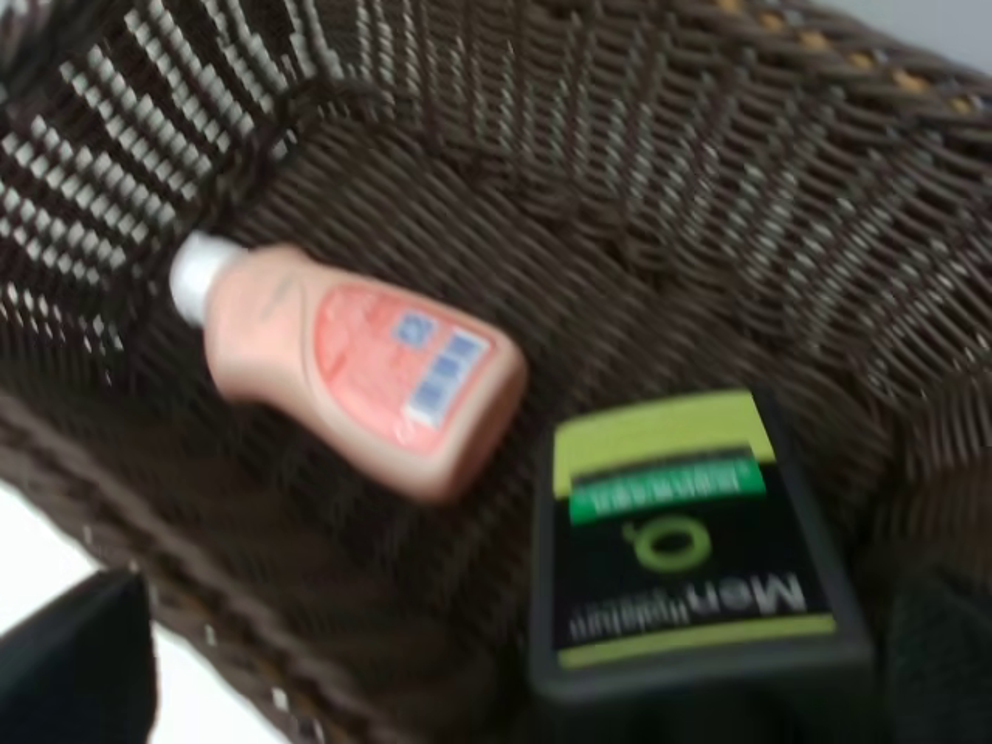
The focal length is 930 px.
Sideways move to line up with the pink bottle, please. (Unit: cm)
4.2cm to the left

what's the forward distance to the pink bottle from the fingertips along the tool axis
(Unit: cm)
13.6cm

